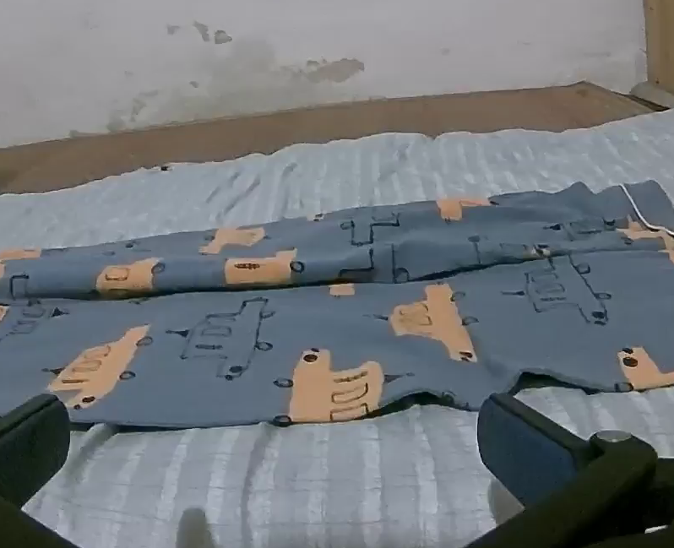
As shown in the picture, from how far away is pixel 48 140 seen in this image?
1633mm

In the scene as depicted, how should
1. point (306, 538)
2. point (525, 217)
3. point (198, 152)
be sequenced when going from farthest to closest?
point (198, 152)
point (525, 217)
point (306, 538)

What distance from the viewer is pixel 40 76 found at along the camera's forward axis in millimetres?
1562

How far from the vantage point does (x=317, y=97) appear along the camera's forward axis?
155.8 cm

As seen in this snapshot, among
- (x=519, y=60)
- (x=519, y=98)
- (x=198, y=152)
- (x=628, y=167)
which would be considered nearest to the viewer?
(x=628, y=167)

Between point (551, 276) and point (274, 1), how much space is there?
1.326 meters

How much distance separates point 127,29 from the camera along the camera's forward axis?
150.5cm

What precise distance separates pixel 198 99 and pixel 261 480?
1.497 metres

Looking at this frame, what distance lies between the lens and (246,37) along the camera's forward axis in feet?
4.938

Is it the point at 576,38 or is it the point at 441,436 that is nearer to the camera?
the point at 441,436

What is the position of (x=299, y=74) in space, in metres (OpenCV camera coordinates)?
(-0.090, -0.500, 1.537)

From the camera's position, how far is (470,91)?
4.998 feet

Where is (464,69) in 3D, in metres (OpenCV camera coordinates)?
(0.327, -0.505, 1.505)

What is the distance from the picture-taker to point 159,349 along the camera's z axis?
322mm

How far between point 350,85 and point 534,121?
22.96 inches

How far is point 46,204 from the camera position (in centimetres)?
72.7

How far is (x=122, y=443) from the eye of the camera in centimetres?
24.6

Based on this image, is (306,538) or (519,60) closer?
(306,538)

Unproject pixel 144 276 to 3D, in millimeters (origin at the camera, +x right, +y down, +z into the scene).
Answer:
(-125, 2, 399)

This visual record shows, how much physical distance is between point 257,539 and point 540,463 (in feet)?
0.401

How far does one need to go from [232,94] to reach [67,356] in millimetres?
1343

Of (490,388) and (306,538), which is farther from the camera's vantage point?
(490,388)

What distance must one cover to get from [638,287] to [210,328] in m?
0.241
